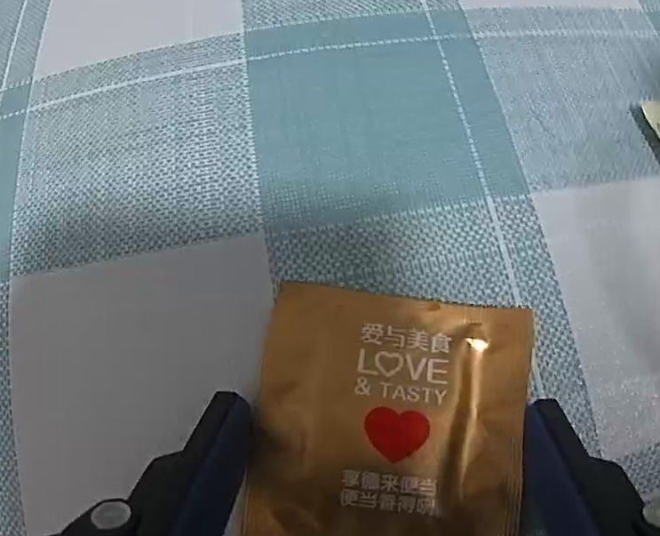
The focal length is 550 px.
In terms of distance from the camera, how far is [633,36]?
160 millimetres

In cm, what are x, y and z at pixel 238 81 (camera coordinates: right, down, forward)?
(-2.8, -5.5, 15.5)

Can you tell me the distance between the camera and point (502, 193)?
0.463 feet

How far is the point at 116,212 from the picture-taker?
0.14 m

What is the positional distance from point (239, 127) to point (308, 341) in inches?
2.53

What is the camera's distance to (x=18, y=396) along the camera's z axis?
125mm

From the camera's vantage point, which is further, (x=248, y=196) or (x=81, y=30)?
(x=81, y=30)

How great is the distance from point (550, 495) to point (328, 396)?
2.10 inches

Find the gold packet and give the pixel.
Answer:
(393, 425)

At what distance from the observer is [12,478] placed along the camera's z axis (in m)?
0.12

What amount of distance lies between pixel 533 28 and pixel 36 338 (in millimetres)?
177

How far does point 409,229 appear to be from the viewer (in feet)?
0.45

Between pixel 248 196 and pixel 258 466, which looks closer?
pixel 258 466

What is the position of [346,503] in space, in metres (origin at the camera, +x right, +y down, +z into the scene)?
(0.003, 0.052, 0.113)

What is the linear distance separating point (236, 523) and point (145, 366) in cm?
4.3

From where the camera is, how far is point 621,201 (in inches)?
5.48

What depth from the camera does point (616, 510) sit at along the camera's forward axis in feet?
0.23

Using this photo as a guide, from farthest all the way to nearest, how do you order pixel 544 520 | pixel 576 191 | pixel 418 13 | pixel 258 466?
pixel 418 13, pixel 576 191, pixel 258 466, pixel 544 520
